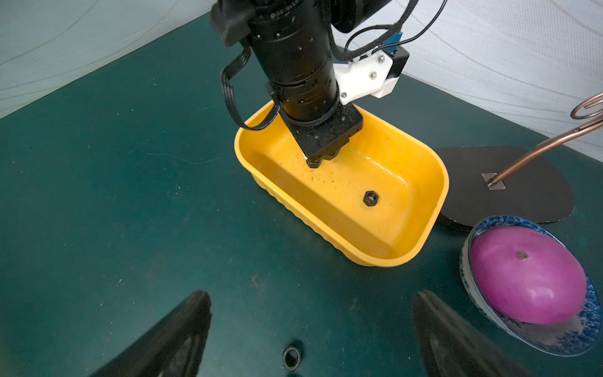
### Estimate the sideways and vertical offset of the lone nut at pixel (291, 358) from the gripper's line of sight. (in meters) Format: JSON Count right and up as positive.
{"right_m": -0.017, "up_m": -0.155}

### With 0.04 m more along my pointing direction, would I still be short of the lone nut at pixel (291, 358)? Format: JSON
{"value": true}

